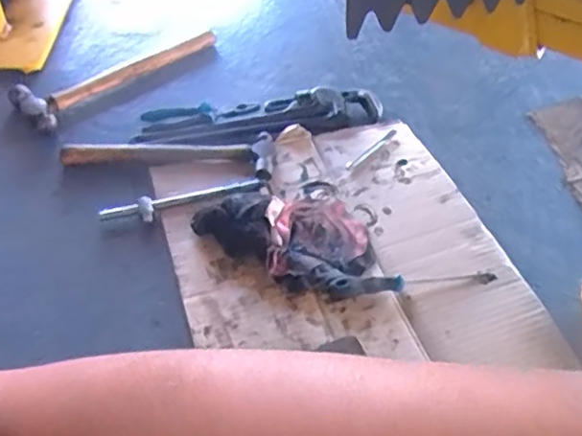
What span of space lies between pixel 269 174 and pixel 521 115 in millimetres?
481

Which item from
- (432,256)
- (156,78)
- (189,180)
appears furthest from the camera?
(156,78)

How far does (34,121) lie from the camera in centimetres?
99.2

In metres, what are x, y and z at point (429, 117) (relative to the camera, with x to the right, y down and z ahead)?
(0.248, -0.181, 1.079)

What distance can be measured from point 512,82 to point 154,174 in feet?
2.294

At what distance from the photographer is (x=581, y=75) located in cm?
115.7

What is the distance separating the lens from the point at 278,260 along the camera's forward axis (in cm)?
80.1

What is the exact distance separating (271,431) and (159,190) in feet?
2.453

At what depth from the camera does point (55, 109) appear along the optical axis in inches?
40.24

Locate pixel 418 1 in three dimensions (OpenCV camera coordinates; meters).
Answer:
(0.109, -0.186, 0.512)

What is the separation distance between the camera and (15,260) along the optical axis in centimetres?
83.7

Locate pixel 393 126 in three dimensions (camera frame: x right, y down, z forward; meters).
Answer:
(0.175, -0.157, 1.026)

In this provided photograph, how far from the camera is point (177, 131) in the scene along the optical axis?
99.6 cm

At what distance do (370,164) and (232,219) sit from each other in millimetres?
256

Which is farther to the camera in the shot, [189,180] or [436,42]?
[436,42]

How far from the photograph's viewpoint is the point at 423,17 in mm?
528

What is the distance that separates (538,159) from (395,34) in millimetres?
459

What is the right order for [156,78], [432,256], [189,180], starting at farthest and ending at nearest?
[156,78], [189,180], [432,256]

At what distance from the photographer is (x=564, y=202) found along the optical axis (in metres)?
0.943

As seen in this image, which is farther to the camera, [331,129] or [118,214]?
[331,129]

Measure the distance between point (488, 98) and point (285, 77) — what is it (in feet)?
1.243

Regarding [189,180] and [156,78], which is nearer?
[189,180]

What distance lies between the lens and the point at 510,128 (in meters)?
1.054
